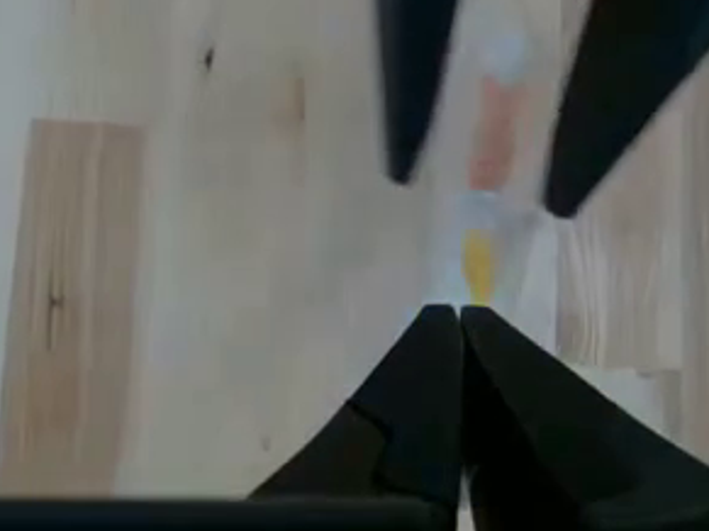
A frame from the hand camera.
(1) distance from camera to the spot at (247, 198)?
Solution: around 262 millimeters
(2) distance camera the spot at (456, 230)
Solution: around 265 millimeters
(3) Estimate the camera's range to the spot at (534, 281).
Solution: around 266 millimeters
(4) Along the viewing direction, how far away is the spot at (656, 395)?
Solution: around 266 millimeters
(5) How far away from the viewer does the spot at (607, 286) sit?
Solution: around 267 millimeters
